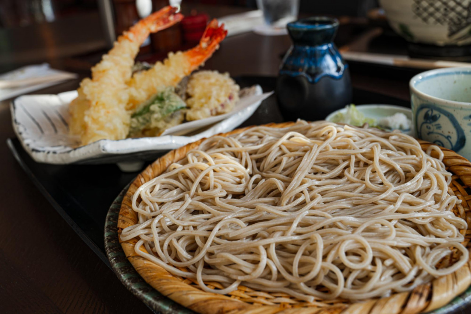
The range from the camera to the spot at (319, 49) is 46.7 centimeters.
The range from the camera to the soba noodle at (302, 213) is 33.1 centimeters.
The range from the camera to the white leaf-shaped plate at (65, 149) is 43.4 centimeters.
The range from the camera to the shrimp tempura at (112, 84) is 47.3 centimeters.
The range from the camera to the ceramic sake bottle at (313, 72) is 46.5 centimeters.
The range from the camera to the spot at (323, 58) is 46.7 centimeters.
